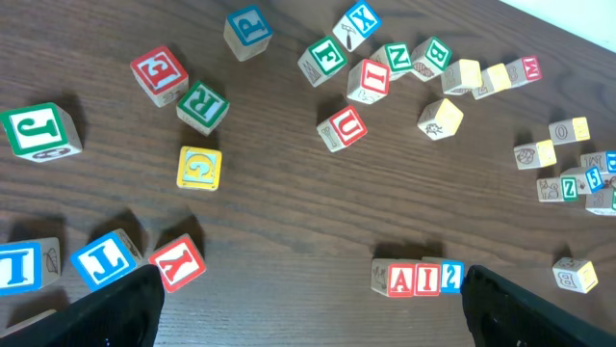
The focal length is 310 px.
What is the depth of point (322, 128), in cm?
29.5
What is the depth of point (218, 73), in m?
0.28
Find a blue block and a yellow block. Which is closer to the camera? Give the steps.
Blue block: at (103, 261), depth ≈ 20.9 cm
Yellow block: at (199, 164), depth ≈ 23.6 cm
Comparison: 20.9 < 23.6
Answer: blue block
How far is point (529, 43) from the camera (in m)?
0.44
